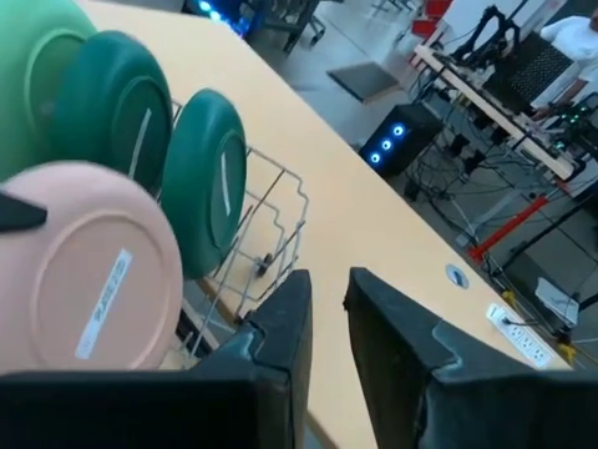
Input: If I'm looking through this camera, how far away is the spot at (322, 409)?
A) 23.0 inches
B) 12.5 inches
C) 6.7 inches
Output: A
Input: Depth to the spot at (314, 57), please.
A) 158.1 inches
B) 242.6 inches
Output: A
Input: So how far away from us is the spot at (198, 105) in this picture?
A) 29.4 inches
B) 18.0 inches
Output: B
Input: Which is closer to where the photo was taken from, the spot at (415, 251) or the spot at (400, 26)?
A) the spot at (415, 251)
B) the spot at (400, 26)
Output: A
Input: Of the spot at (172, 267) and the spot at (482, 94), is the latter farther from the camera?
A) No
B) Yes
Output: B
